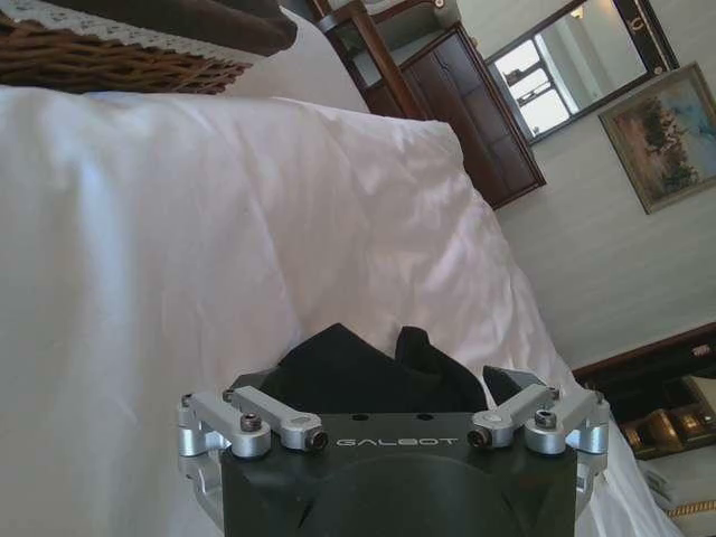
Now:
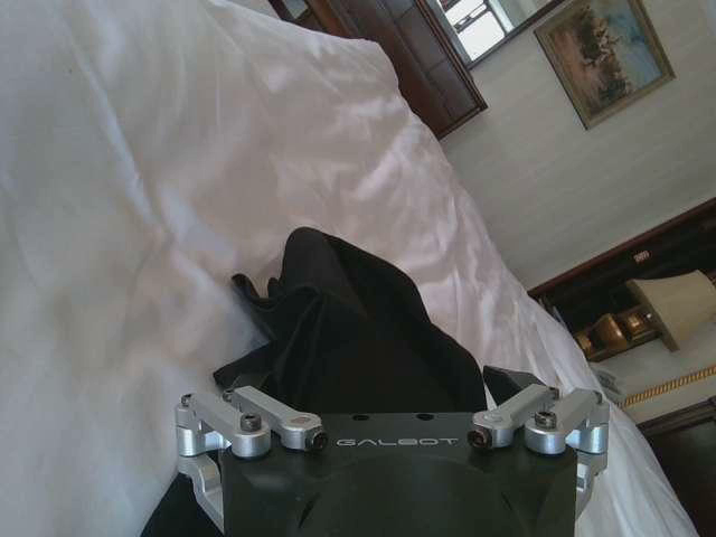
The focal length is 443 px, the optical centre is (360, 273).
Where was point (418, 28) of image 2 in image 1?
[485, 105]
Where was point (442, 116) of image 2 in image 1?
[499, 188]
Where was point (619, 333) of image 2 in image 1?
[672, 432]
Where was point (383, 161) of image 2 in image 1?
[450, 247]
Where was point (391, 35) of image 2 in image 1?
[457, 108]
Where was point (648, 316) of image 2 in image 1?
[706, 418]
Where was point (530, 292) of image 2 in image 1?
[575, 372]
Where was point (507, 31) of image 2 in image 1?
[571, 113]
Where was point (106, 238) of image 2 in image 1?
[254, 350]
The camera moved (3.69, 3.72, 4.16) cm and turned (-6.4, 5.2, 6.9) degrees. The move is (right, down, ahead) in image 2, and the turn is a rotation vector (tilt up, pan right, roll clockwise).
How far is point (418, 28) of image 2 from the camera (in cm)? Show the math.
Same point in image 1: (485, 105)
Lens distortion: small
With the camera's turn undone = (485, 105) rotated by (6.4, -5.2, -6.9) degrees = (423, 38)
Parallax in y = 38 - 28 = 10 px
Pixels from centre = 38 - 273 = -235 px
Depth = (focal length * move down - pixels from centre * move ahead) / parallax = (443 * 3.72 - (-235) * 4.16) / 10 = (1647.96 - (-977.6)) / 10 = 2625.56 / 10 = 262.6 cm
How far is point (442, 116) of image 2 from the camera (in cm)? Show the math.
Same point in image 1: (499, 188)
Lens distortion: small
With the camera's turn undone = (499, 188) rotated by (6.4, -5.2, -6.9) degrees = (445, 124)
Parallax in y = 124 - 116 = 8 px, too small to triangulate
Estimated depth ~ 281.7 cm
